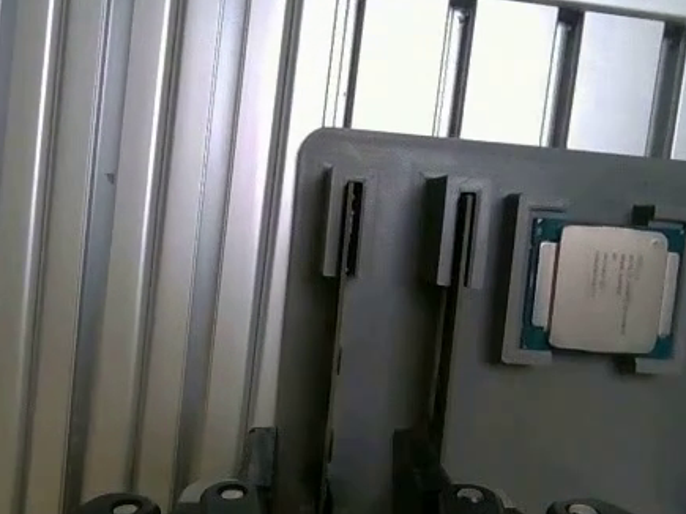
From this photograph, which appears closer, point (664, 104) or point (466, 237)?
point (466, 237)

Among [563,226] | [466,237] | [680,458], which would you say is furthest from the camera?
[680,458]

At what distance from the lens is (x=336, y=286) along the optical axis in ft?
0.73

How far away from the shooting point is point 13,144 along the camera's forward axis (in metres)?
0.21

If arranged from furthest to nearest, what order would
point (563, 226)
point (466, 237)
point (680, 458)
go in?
point (680, 458), point (563, 226), point (466, 237)

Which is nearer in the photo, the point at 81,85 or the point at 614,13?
the point at 81,85

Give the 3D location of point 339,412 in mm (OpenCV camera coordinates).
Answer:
(-1, 56, 224)

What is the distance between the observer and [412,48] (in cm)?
22.9

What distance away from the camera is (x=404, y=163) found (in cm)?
22.4

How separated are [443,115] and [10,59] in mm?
158

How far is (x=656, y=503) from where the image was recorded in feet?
0.78

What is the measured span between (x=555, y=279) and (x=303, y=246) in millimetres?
87

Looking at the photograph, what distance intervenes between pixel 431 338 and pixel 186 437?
9.7 centimetres

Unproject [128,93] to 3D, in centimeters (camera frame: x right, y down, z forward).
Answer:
(-7.7, -5.8, 21.6)

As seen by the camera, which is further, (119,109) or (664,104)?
(664,104)

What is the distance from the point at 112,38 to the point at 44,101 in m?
0.03

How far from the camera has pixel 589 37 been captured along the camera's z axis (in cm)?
23.7

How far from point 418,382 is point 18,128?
170mm

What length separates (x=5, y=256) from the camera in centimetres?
21.2

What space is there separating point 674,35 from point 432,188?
113 mm

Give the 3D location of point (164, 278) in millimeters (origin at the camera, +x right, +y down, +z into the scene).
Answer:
(-65, 8, 220)

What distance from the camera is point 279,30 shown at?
0.731 ft

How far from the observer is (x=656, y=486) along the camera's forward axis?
239mm
